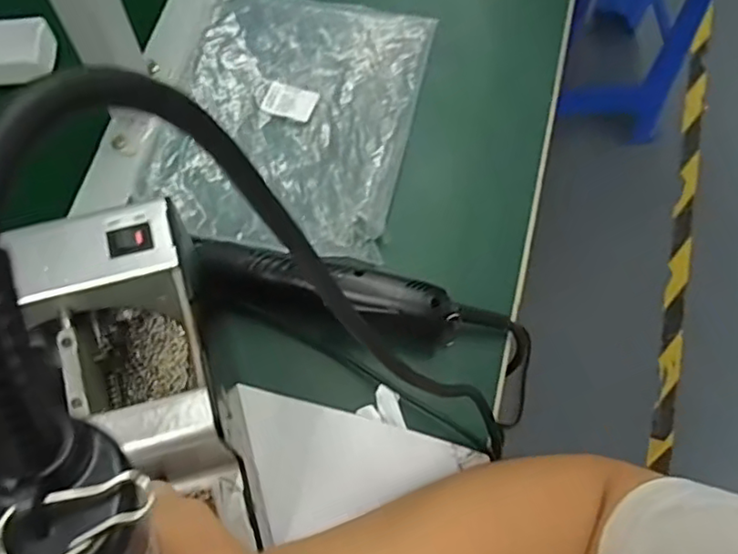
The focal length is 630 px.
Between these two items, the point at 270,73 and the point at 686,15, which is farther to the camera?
the point at 686,15

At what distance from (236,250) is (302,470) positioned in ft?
0.501

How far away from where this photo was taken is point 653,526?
0.955ft

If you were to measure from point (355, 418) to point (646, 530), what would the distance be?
6.80 inches

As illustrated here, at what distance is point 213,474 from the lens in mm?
311

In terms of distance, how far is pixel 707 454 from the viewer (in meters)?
2.028

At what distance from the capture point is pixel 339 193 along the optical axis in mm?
477

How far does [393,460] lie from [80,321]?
0.201m

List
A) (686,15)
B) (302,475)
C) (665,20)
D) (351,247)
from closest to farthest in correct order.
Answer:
(302,475) → (351,247) → (686,15) → (665,20)

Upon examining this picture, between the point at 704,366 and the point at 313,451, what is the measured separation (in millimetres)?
1974

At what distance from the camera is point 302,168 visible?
0.485 meters

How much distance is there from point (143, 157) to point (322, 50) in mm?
172

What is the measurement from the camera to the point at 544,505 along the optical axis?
322 millimetres

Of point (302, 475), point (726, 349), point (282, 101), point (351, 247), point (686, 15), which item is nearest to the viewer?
point (302, 475)

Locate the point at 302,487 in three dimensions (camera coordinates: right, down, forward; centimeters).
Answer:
(-4.2, 13.0, 37.0)

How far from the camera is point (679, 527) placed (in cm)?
28.2

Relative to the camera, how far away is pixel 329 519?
14.13 inches

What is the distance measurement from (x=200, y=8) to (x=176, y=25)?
28 mm

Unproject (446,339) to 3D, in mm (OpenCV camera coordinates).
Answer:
(52, 45, 435)

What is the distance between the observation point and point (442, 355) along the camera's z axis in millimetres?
430

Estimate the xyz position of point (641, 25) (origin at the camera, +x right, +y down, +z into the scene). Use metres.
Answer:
(0.616, -0.562, 1.565)

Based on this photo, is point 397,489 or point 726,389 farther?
point 726,389

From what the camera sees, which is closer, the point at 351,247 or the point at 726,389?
the point at 351,247
